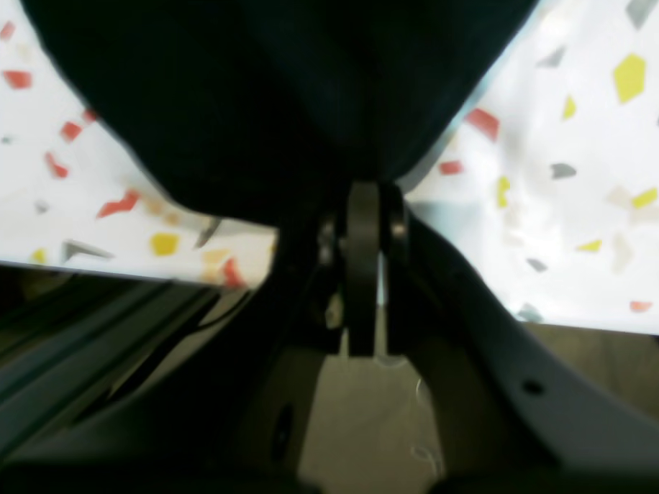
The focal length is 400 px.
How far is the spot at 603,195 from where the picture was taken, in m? 0.133 metres
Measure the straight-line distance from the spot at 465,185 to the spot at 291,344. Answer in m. 0.101 metres
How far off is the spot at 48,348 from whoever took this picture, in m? 0.258 metres
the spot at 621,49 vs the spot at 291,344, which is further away The spot at 621,49
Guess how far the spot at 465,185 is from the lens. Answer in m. 0.144 metres
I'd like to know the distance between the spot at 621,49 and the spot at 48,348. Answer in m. 0.324 metres
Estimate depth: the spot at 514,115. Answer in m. 0.131 metres
